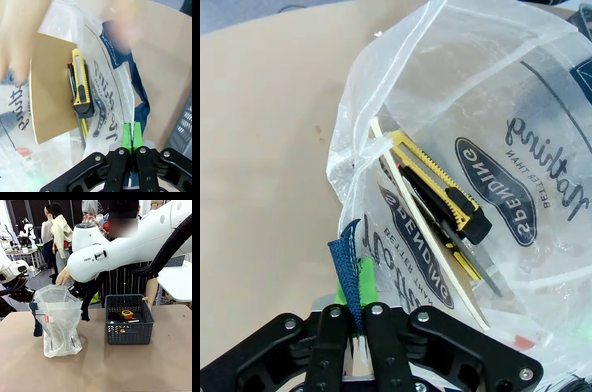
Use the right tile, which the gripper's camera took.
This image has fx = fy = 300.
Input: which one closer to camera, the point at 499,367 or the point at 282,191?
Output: the point at 499,367
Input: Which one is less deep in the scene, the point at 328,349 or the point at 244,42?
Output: the point at 328,349
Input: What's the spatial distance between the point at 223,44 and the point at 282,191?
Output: 21.3 cm
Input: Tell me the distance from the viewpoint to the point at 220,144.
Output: 30.9 cm
